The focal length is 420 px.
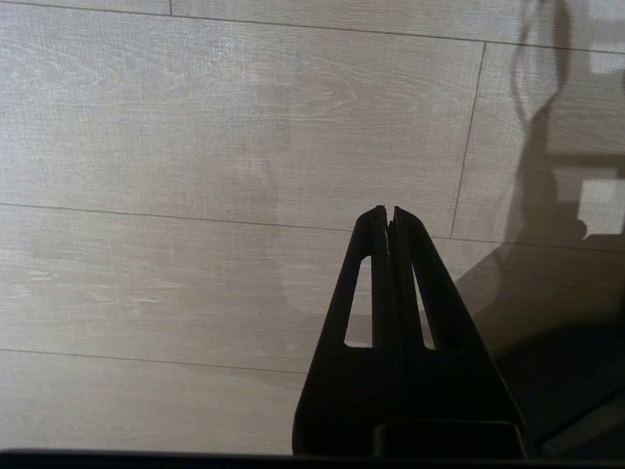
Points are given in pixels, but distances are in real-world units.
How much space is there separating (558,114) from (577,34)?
2.77 inches

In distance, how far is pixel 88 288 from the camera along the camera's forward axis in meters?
0.524

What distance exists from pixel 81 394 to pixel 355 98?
0.522 m

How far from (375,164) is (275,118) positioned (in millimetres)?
109

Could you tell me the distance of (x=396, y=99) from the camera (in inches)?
15.89

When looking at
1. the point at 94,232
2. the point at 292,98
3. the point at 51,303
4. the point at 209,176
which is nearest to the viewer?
the point at 292,98

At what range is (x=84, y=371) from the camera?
57.3cm

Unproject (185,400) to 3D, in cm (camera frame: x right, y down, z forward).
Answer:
(-16.6, 21.9, 57.3)

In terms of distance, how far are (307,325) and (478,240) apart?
22.1 centimetres

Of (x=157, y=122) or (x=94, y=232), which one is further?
(x=94, y=232)

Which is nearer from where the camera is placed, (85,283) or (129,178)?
(129,178)

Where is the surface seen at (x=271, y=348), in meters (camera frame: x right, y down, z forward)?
(-0.049, 0.140, 0.528)

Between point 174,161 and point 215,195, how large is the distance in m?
0.053

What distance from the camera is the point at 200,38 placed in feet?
1.328

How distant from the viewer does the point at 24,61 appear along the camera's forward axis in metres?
0.432

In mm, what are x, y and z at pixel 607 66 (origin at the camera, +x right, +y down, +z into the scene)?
(273, -156, 369)

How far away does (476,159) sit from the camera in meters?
0.416

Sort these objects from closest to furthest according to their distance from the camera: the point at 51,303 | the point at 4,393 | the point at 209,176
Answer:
1. the point at 209,176
2. the point at 51,303
3. the point at 4,393

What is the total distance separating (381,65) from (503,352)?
1.181ft

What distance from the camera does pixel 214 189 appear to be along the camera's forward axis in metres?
0.459

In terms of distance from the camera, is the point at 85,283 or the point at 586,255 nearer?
the point at 586,255

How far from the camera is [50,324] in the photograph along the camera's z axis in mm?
550

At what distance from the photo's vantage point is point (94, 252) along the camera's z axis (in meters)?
0.504
